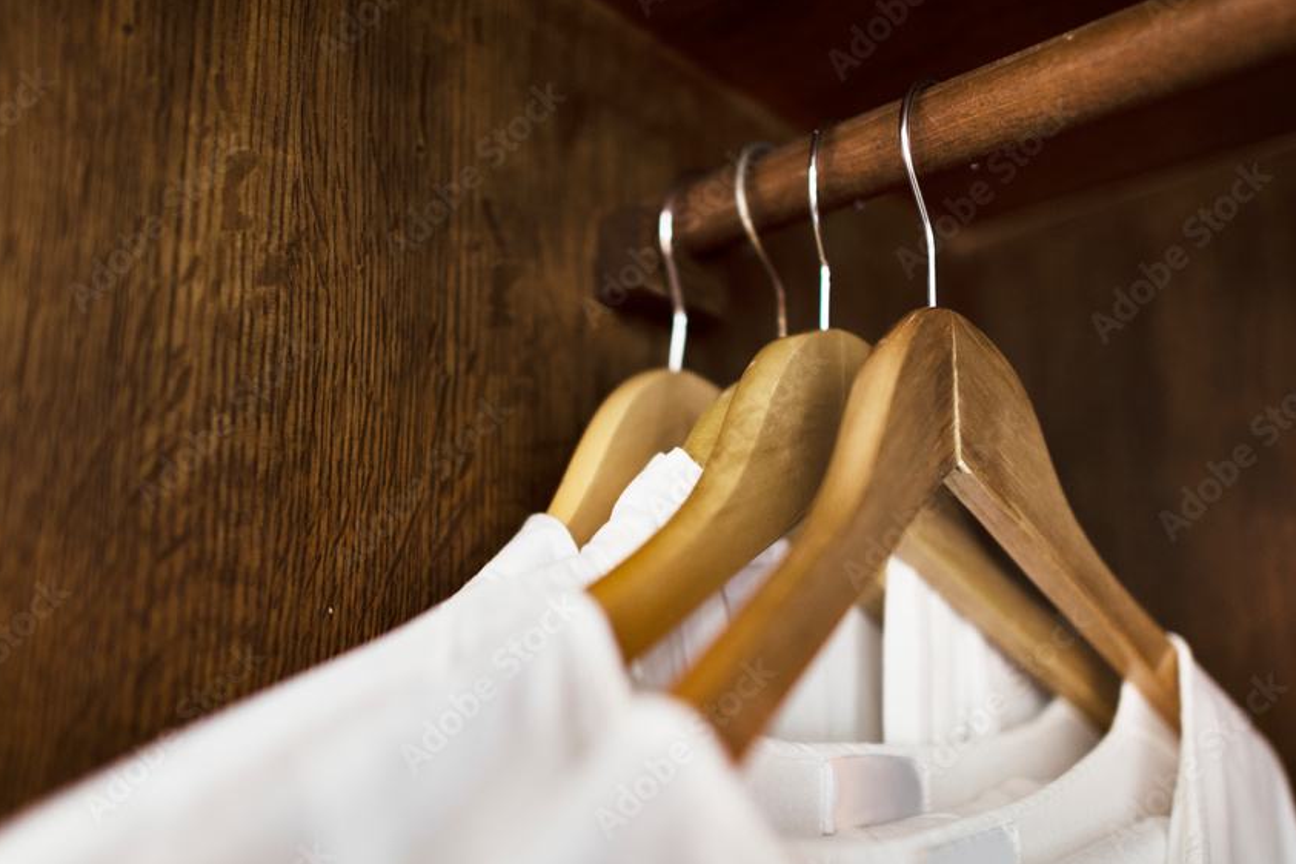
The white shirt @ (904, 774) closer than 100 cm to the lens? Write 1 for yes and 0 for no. 1
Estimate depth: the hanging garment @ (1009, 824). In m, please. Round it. Its depth is about 0.54 m.
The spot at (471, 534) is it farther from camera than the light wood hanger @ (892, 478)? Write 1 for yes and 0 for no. 1
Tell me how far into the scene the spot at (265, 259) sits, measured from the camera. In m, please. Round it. 0.60 m.
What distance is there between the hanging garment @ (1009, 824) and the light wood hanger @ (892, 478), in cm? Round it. My estimate is 17 cm.
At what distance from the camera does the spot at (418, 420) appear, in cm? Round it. 65 cm.
